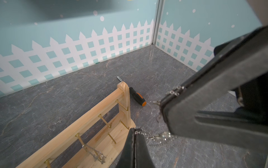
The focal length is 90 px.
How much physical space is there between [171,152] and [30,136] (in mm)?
434

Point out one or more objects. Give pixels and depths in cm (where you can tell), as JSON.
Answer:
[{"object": "black-and-orange screwdriver", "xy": [137, 96], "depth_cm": 38.1}, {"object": "necklace", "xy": [153, 136]}, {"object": "jewelry display stand", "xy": [101, 107], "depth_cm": 17.0}]

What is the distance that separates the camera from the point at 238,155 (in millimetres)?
285

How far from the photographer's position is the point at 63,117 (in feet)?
1.101

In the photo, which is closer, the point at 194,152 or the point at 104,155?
the point at 104,155

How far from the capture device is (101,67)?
1.737ft

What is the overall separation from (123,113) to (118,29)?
1.629 feet

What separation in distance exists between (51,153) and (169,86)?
17.45 inches

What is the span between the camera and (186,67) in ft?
1.874

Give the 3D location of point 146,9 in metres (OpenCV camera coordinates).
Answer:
(0.075, -0.436, 0.610)

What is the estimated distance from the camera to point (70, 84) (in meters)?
0.437

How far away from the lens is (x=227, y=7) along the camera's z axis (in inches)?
15.71

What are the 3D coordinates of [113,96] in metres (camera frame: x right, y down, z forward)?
(-0.043, 0.027, 0.187)

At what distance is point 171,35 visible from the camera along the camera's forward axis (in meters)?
0.660

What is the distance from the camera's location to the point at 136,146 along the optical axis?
72 millimetres

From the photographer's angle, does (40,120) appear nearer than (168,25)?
Yes

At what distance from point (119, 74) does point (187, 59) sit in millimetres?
463

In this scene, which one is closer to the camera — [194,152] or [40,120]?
[194,152]
